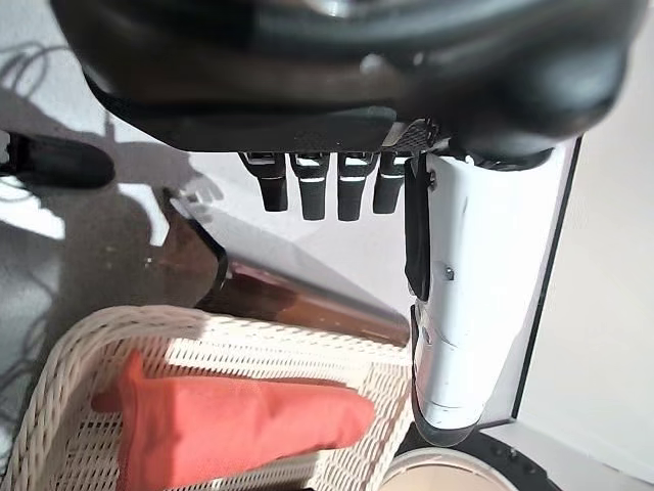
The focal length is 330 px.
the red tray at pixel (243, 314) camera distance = not in view
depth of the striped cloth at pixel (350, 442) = striped cloth not visible
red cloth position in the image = (236, 423)
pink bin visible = no
